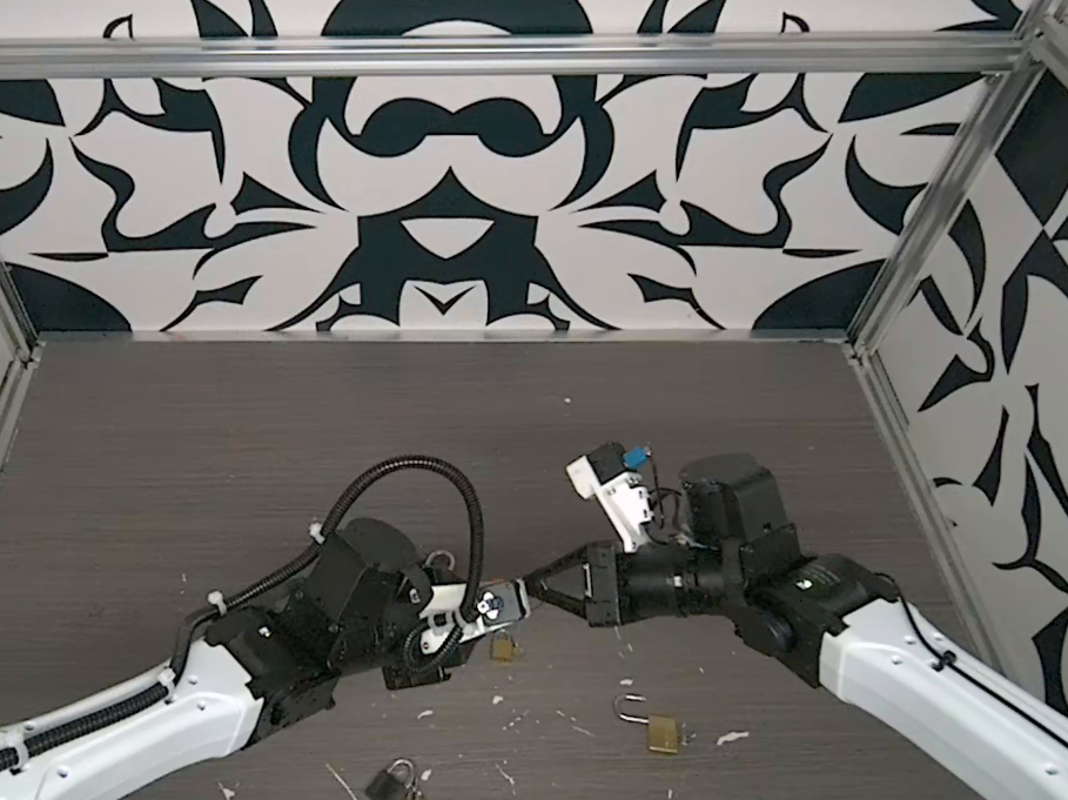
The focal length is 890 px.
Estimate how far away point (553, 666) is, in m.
0.941
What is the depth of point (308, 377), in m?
1.259
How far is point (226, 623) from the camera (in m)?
0.606
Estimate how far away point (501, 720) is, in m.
0.901
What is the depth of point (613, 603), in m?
0.689
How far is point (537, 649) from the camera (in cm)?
95.1
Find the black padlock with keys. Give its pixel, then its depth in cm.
(396, 788), 85.0 cm
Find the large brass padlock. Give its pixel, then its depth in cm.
(663, 732), 88.2 cm
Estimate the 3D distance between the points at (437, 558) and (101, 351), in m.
0.587
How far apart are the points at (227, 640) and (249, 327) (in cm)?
75.8
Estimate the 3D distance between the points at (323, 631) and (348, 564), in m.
0.054
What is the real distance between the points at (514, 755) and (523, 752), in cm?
1.0
